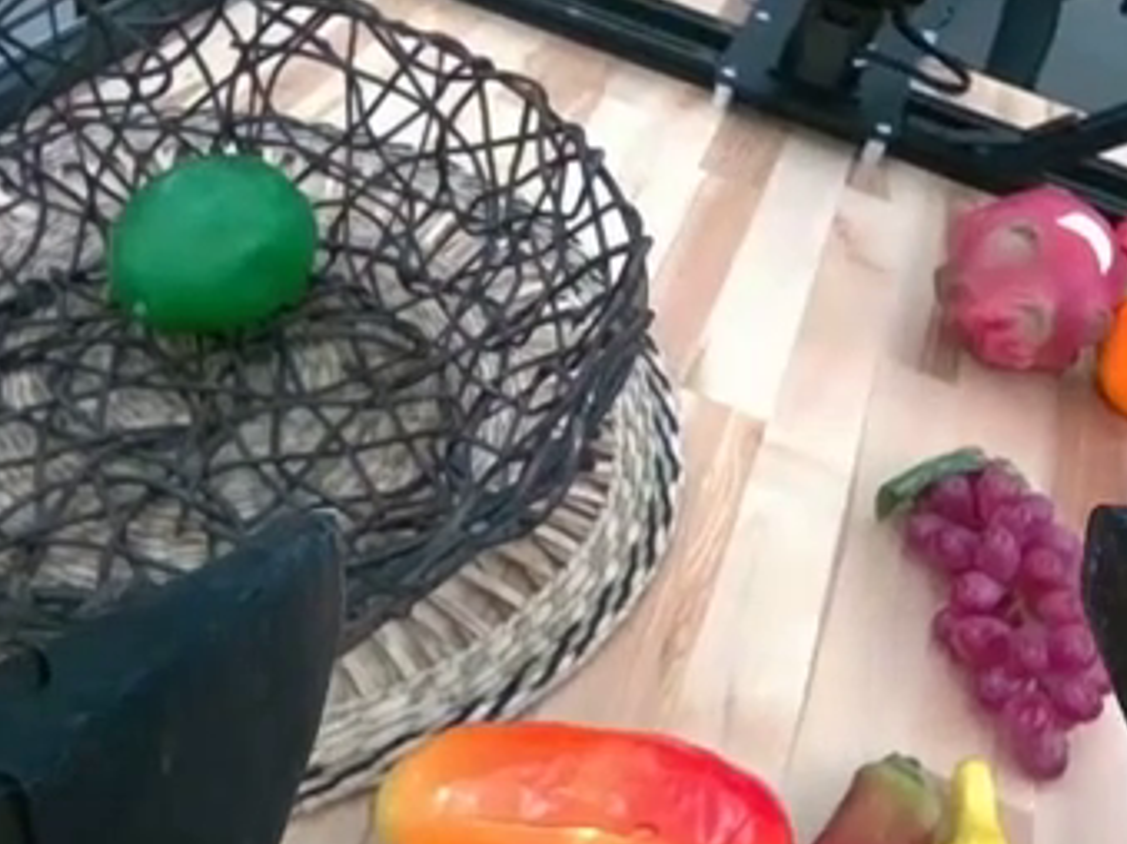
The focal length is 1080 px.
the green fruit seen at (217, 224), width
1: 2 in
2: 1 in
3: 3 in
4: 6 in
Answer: 3
